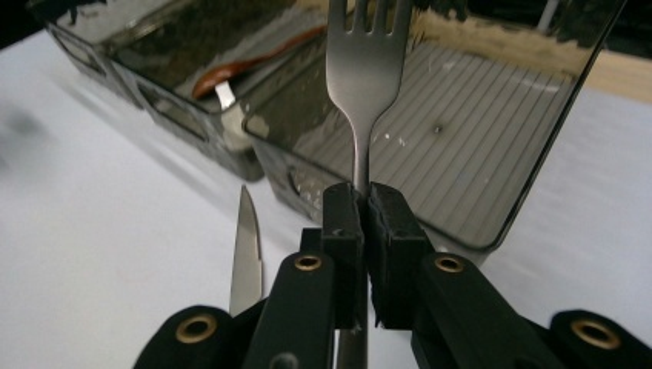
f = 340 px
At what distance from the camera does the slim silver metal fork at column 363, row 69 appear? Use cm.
8.2
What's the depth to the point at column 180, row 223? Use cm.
25.8
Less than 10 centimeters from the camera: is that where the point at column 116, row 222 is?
No
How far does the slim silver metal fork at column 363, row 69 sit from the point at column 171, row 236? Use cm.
22.2
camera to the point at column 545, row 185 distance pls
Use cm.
23.7
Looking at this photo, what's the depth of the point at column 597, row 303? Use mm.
186
